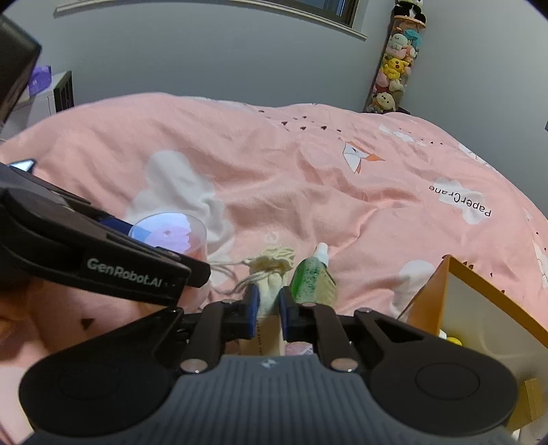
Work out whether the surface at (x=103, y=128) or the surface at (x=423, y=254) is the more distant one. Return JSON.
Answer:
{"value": "surface at (x=423, y=254)"}
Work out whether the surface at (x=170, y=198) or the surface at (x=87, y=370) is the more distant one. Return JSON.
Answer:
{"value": "surface at (x=170, y=198)"}
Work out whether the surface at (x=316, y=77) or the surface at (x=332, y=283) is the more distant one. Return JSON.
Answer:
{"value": "surface at (x=316, y=77)"}
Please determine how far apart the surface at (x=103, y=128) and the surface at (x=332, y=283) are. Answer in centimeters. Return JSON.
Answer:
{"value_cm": 29.0}
